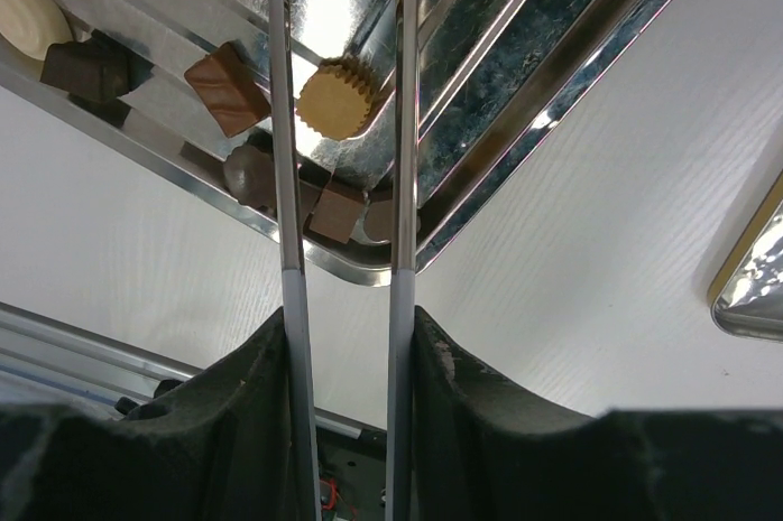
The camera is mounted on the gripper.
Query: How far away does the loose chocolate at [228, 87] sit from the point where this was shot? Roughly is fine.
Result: about 8 in
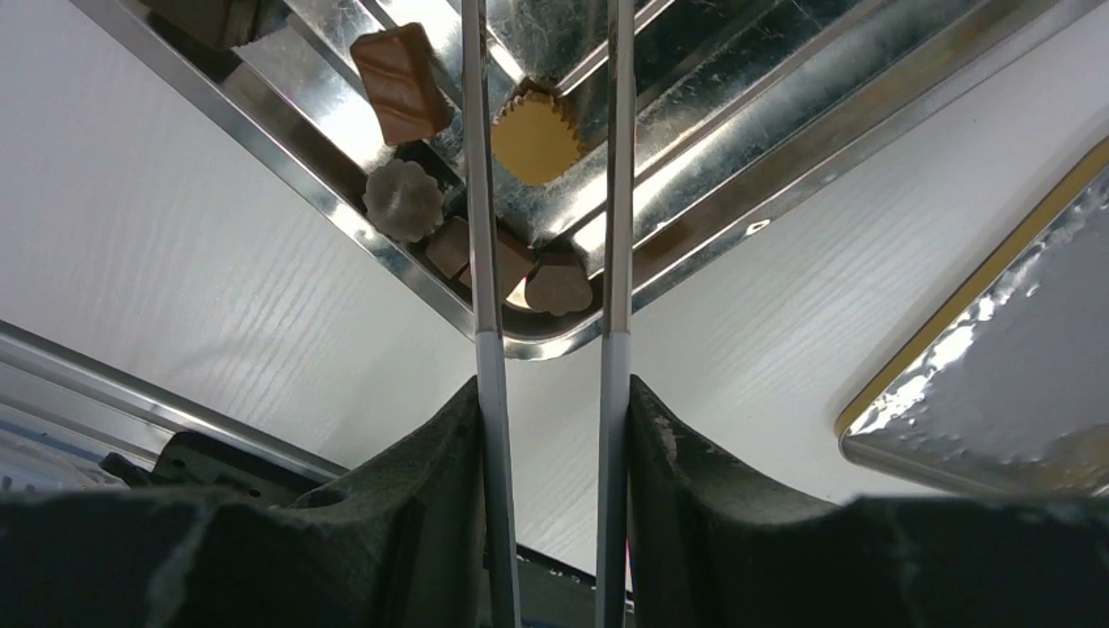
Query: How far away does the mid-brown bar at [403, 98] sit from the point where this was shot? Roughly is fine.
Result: about 7 in
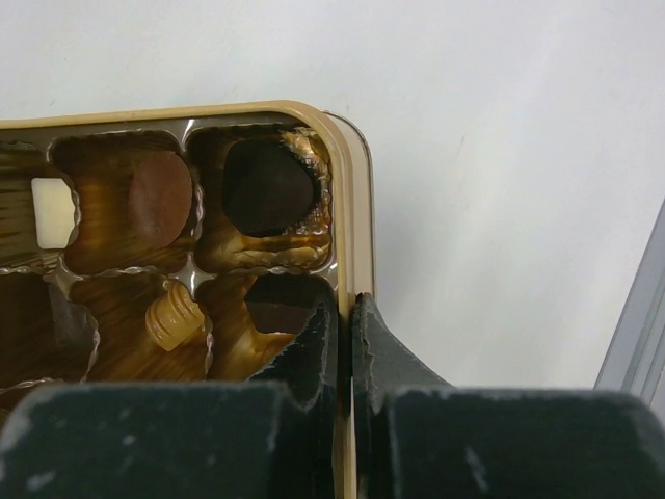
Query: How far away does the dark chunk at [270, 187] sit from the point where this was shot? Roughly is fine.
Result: about 6 in
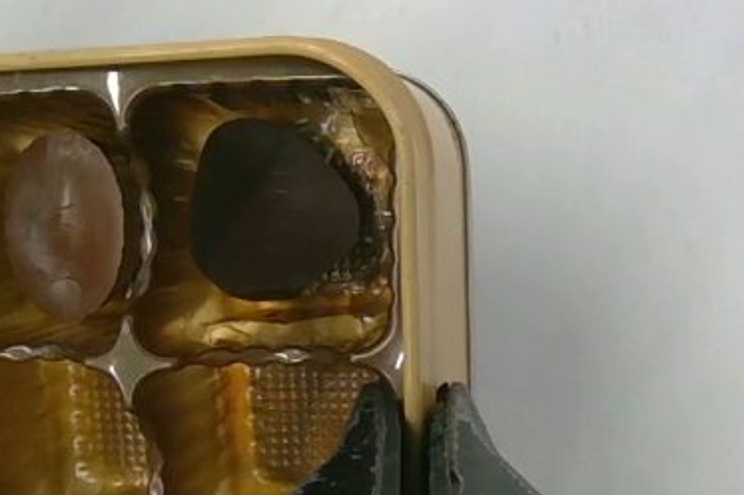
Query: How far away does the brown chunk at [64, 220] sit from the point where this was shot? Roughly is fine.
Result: about 6 in
